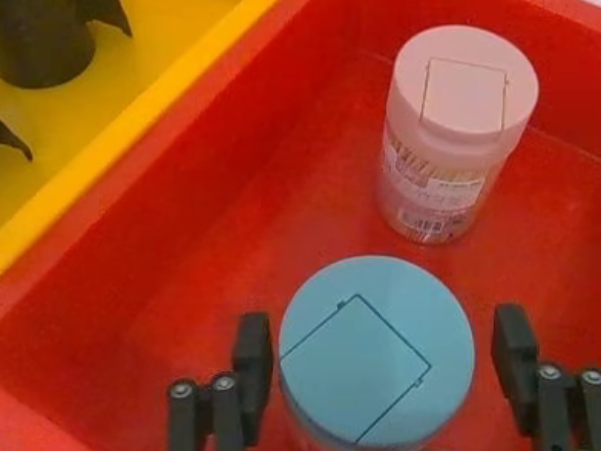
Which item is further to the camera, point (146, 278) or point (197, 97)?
point (146, 278)

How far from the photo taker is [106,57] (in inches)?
12.20

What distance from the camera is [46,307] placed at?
0.609 feet

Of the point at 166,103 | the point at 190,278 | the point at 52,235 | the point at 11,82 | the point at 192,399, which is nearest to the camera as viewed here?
the point at 192,399

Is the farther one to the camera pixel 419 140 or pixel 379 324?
pixel 419 140

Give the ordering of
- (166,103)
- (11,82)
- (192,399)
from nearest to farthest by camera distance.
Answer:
(192,399)
(166,103)
(11,82)

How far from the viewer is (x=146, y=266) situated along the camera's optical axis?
0.748ft

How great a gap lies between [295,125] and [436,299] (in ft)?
0.489

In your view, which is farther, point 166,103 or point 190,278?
point 190,278

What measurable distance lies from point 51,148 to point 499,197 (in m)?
0.206

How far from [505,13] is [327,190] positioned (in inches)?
4.32

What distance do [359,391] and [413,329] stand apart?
21 millimetres

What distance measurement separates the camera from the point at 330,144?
0.928 ft

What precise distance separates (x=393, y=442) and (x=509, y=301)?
12.6 centimetres

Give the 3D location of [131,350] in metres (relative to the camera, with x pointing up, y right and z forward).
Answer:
(-0.048, -0.064, 0.240)

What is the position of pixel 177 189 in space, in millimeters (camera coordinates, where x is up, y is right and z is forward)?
(13, -43, 219)

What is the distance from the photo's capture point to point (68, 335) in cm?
20.4

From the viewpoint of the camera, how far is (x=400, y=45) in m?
0.294

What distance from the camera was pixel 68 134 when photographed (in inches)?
11.35

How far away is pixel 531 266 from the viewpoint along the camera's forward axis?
25.3 cm

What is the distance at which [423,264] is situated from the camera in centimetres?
25.4

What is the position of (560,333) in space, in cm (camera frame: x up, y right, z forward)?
(-4.4, 10.6, 24.0)

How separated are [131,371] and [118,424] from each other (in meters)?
0.019
